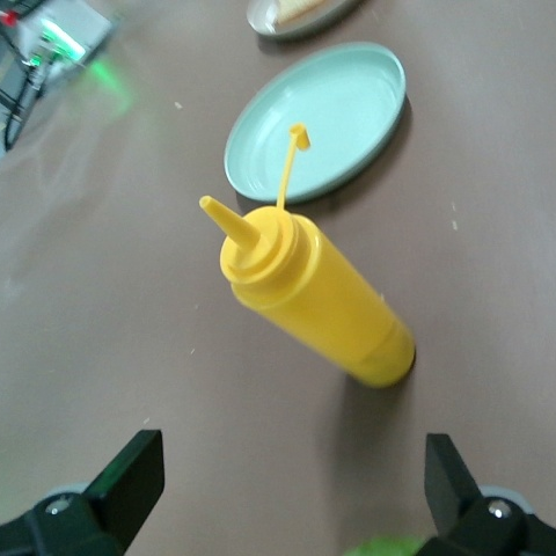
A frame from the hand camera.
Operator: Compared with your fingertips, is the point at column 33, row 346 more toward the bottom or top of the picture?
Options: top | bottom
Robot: top
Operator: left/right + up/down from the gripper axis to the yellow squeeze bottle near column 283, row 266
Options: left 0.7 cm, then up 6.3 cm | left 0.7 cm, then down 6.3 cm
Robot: left 0.7 cm, then up 6.3 cm
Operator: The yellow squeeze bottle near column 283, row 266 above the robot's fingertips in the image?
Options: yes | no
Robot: yes
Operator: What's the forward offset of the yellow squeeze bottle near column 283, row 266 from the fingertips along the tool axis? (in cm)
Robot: 1.9 cm.
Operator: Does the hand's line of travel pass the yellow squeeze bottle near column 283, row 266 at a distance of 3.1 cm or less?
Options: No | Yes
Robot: No
